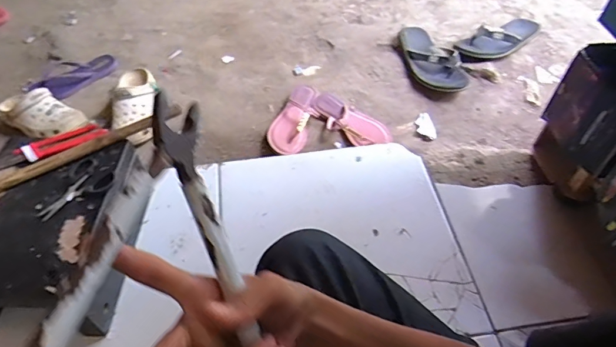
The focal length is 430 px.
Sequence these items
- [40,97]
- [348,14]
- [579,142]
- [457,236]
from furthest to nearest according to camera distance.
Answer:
1. [348,14]
2. [40,97]
3. [457,236]
4. [579,142]

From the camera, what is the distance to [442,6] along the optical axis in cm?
127.6

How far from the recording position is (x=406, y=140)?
99.1 cm

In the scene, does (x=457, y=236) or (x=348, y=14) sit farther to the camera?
(x=348, y=14)

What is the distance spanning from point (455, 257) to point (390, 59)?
24.35 inches

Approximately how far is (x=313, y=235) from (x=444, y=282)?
29.4 centimetres

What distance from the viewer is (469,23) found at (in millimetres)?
1217

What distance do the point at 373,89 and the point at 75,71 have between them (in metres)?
0.783

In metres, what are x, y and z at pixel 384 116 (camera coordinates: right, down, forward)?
(0.184, -0.137, 1.030)

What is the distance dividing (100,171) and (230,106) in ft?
1.510

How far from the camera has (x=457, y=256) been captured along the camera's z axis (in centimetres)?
71.4

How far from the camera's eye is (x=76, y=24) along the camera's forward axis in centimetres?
131.4

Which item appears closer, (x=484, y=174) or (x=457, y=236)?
(x=457, y=236)

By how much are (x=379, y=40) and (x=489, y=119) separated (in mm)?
382

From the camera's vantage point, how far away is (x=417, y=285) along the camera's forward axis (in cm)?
68.4

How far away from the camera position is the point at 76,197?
624 mm

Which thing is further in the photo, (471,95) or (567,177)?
(471,95)

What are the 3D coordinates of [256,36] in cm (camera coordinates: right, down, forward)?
(-15.2, -40.5, 126.8)

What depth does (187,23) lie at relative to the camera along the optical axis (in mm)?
1306

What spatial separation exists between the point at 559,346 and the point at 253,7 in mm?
1250

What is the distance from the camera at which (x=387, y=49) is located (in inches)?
45.83

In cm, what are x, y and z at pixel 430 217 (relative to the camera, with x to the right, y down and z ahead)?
(21.9, 7.9, 76.6)

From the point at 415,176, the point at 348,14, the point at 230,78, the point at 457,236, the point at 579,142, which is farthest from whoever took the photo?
the point at 348,14
